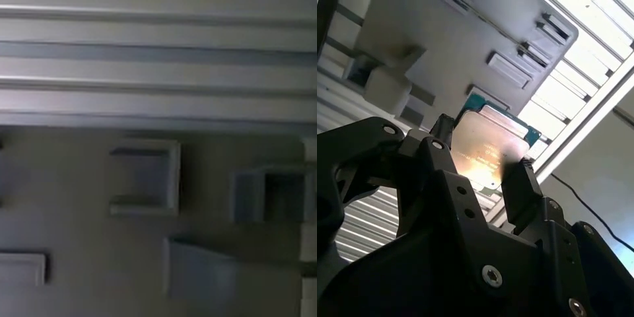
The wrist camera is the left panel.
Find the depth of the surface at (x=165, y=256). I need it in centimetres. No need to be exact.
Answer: 36 centimetres
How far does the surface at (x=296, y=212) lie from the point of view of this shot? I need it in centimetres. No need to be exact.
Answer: 35 centimetres
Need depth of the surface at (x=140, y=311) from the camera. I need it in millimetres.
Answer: 360 millimetres
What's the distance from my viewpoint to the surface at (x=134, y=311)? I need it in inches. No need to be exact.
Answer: 14 inches
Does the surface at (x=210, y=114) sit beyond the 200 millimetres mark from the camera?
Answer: yes
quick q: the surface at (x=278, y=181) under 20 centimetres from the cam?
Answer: no
